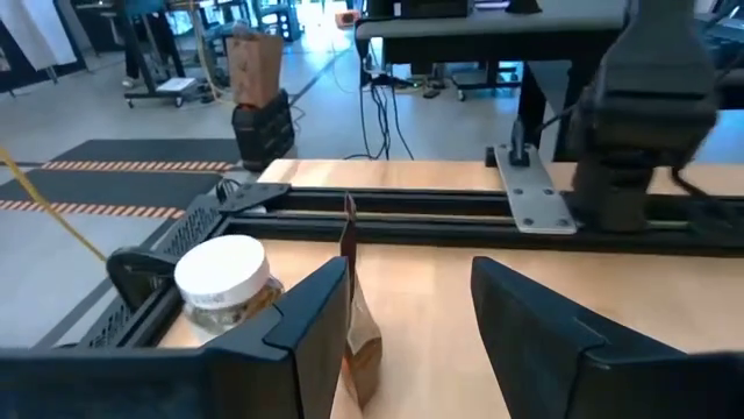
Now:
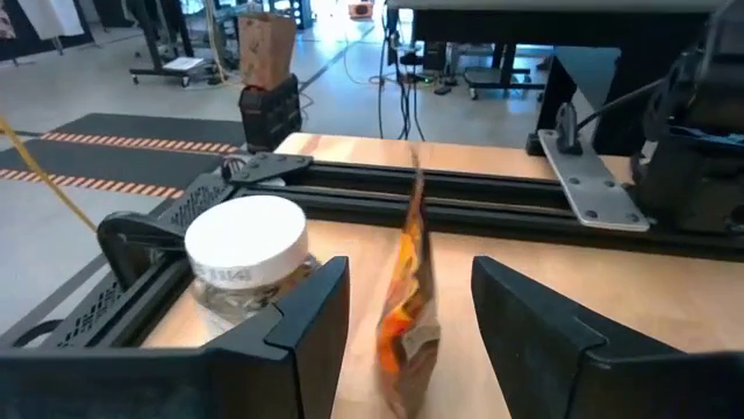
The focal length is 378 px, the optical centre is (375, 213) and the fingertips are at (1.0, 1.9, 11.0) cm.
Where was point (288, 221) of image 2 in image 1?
[252, 254]
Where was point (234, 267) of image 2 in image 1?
[211, 293]
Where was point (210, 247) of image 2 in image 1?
[194, 279]
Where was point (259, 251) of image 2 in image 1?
[231, 279]
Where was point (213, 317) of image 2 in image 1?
[201, 331]
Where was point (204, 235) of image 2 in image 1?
[190, 269]
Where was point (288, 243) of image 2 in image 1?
[253, 271]
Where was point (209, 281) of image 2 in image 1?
[194, 304]
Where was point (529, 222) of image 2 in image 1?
[475, 232]
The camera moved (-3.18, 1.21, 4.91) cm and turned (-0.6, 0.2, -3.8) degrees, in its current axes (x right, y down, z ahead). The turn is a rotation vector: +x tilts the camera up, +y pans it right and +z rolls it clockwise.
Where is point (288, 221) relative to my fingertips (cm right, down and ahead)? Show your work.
Same point in image 1: (252, 254)
Lens distortion: small
With the camera's turn undone = (252, 254) rotated by (0.6, -0.2, 3.8) degrees = (248, 242)
Disparity in x = 248 − 288 = -40 px
Pixels from centre = 248 − 375 = -127 px
Depth = (focal length × move right − pixels from centre × move ahead) / disparity = (378 × (-3.18) − (-127) × 4.91) / (-40) = (-1202.04 − (-623.57)) / (-40) = -578.47 / (-40) = 14.5 cm
Right of the camera = (x − centre x) × depth / focal length = (288 − 375) × 14.5 / 378 = -3.3 cm
Down from the camera = (y − centre y) × depth / focal length = (221 − 213) × 14.5 / 378 = 0.3 cm
From the fingertips = (right, down, depth) − fingertips = (-3.3, 0.3, 14.5) − (1.0, 1.9, 11.0) = (-4.3, -1.6, 3.5) cm
Would the fingertips close on that exact spot? no
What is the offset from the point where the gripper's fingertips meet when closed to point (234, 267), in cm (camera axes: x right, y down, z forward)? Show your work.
Same point in image 1: (211, 293)
Lens distortion: small
With the camera's turn undone = (211, 293) rotated by (0.6, -0.2, 3.8) degrees = (205, 278)
Disparity in x = 205 − 234 = -29 px
Pixels from centre = 205 − 375 = -170 px
Depth = (focal length × move right − pixels from centre × move ahead) / disparity = (378 × (-3.18) − (-170) × 4.91) / (-29) = (-1202.04 − (-834.7)) / (-29) = -367.34 / (-29) = 12.7 cm
Right of the camera = (x − centre x) × depth / focal length = (234 − 375) × 12.7 / 378 = -4.7 cm
Down from the camera = (y − centre y) × depth / focal length = (267 − 213) × 12.7 / 378 = 1.8 cm
From the fingertips = (right, down, depth) − fingertips = (-4.7, 1.8, 12.7) − (1.0, 1.9, 11.0) = (-5.7, -0.1, 1.7) cm
Would the fingertips close on that exact spot? no
